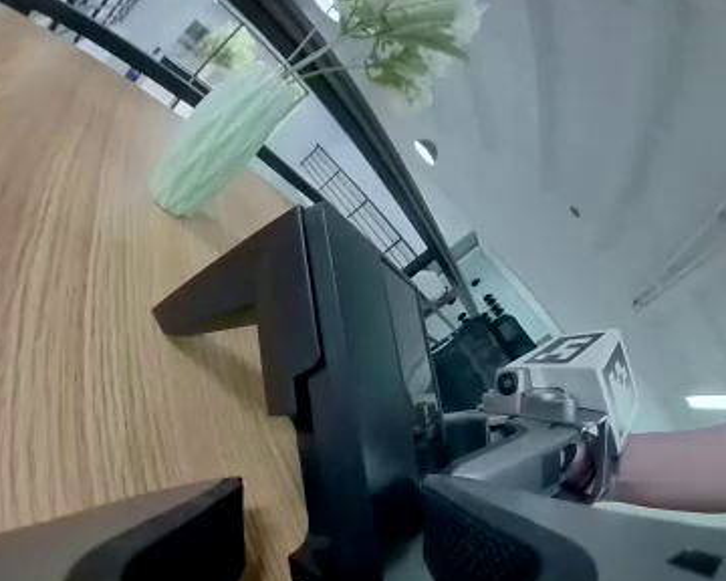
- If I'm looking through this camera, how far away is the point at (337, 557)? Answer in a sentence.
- That's 6.5cm.
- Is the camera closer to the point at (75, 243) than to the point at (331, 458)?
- No.
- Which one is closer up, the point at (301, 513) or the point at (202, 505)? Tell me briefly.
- the point at (202, 505)
